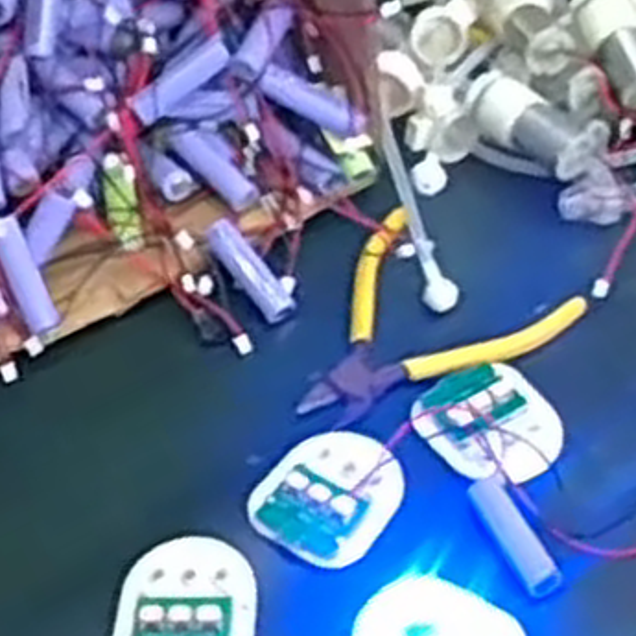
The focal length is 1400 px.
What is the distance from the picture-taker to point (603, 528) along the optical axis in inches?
20.26

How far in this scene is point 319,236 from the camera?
0.630 m

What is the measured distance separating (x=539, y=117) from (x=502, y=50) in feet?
0.196

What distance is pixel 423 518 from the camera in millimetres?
528

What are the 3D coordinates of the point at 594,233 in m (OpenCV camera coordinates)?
(0.125, -0.038, 0.628)

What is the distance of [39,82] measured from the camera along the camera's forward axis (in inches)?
24.48

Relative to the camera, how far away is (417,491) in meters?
0.539

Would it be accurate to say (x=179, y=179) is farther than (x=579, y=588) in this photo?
Yes

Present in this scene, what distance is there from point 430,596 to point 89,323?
0.200 m

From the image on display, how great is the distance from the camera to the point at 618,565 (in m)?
0.501

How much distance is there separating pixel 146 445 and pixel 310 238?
12.6 cm

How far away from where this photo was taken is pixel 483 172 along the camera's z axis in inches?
25.89

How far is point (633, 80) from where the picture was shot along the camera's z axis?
0.645 metres

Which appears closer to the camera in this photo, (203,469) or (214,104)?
(203,469)

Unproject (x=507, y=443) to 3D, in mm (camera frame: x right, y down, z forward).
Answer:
(73, 48, 531)

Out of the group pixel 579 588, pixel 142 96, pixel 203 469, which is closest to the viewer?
pixel 579 588

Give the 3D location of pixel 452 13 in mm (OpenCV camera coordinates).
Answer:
(66, -150, 690)

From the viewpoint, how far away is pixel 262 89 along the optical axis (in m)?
0.631

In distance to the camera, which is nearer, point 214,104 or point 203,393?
point 203,393

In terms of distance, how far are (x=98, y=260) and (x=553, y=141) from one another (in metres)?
0.207

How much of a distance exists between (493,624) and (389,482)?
72 millimetres

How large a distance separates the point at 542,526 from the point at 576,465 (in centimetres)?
3.7

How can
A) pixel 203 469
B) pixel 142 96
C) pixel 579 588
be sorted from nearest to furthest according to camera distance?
pixel 579 588, pixel 203 469, pixel 142 96
